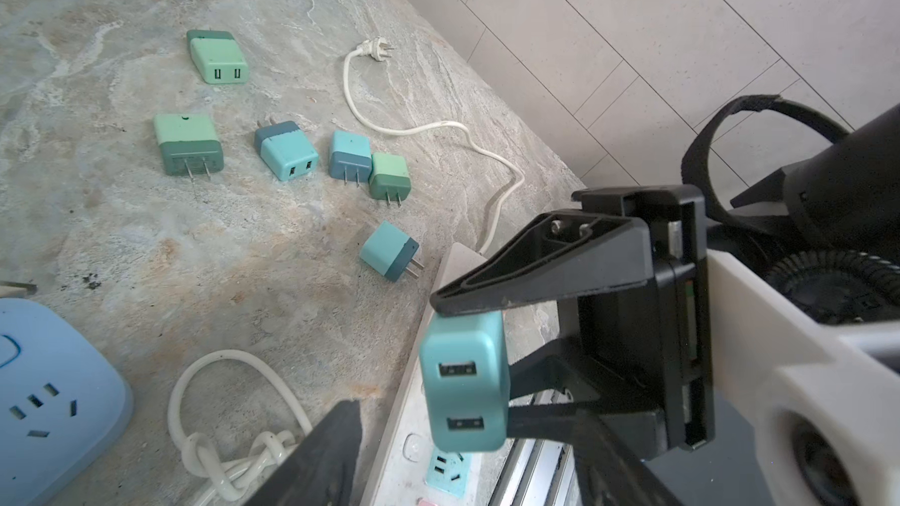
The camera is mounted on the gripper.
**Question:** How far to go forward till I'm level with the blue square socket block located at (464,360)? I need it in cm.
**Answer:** Around 1.8 cm to go.

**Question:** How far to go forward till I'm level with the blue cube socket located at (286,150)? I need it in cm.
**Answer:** Around 26.3 cm to go.

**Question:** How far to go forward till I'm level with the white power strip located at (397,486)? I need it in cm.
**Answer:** Around 7.2 cm to go.

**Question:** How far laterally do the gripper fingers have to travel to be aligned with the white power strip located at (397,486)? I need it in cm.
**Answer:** Roughly 4.6 cm left.

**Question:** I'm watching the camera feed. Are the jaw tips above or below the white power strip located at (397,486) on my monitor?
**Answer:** In the image, the jaw tips are above the white power strip located at (397,486).

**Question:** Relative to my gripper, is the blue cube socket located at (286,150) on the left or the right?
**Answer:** That's left.

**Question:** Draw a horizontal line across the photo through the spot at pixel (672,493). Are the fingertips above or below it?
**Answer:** In the photo, the fingertips are above the spot at pixel (672,493).

